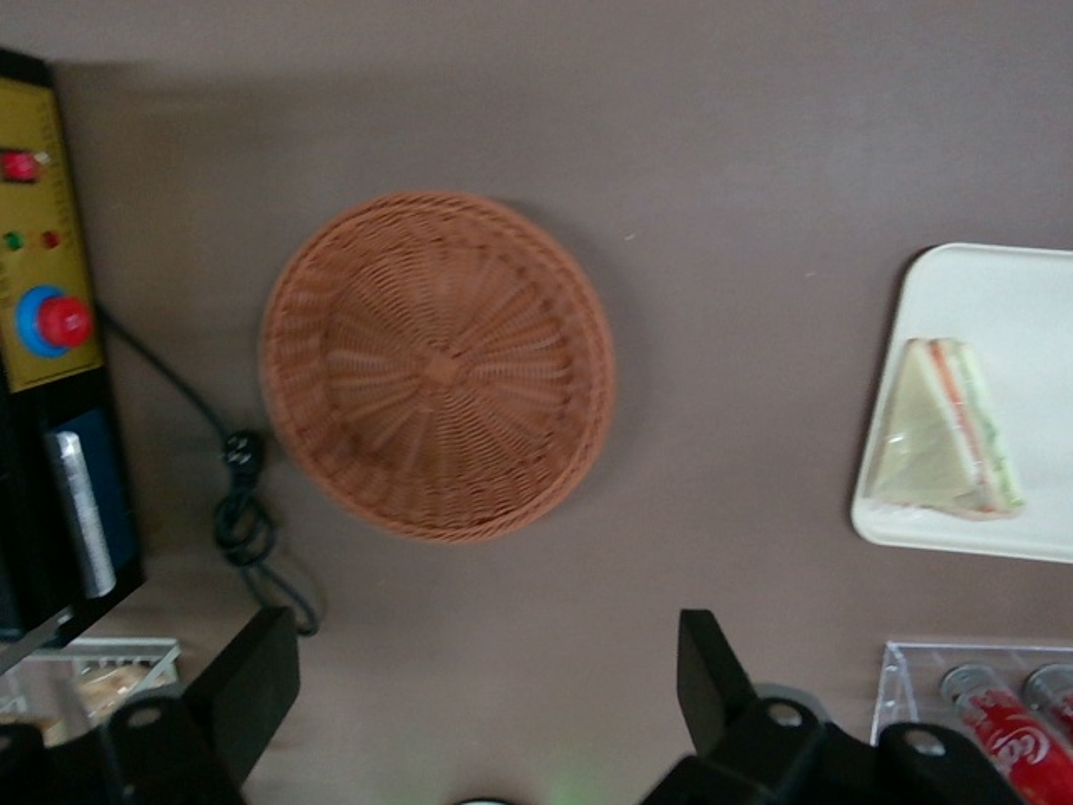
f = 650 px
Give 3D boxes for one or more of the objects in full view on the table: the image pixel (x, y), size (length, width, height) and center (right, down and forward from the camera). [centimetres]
- round wicker basket: [440, 364], [28.5, 28.2, 5.8], [-8.3, -2.6, 55.6] cm

